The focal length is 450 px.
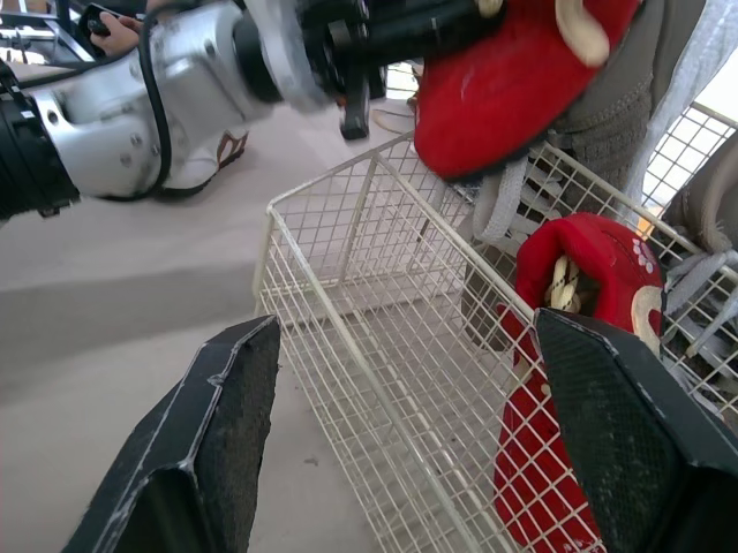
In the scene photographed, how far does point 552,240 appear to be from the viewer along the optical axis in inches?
7.45

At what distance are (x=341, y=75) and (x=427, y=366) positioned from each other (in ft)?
0.71

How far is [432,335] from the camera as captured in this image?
1.207ft

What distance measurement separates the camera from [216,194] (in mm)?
428

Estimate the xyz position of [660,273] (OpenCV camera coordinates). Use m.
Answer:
(0.125, -0.003, 0.191)

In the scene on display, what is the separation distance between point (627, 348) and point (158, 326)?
0.29 meters

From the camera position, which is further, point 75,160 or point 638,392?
point 75,160

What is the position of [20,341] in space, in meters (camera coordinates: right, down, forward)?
(-0.209, 0.037, 0.267)

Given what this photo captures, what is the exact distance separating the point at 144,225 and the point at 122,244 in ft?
0.10

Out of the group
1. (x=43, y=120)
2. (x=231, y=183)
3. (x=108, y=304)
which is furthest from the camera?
(x=231, y=183)

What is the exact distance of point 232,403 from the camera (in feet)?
0.23

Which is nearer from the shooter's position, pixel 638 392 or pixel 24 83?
pixel 638 392

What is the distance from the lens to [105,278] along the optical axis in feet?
1.04

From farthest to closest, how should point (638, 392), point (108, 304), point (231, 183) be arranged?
point (231, 183) → point (108, 304) → point (638, 392)

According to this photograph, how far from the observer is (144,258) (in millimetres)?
343

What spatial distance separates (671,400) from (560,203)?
0.23m

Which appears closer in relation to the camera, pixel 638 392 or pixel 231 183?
pixel 638 392

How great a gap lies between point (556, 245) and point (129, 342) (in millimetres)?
258

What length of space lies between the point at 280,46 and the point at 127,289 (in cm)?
20.7

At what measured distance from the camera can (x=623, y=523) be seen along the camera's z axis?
67mm

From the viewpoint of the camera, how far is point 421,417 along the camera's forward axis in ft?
1.01

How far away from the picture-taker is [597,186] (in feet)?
0.84

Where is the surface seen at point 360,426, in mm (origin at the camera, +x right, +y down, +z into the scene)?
(-5, 95, 288)
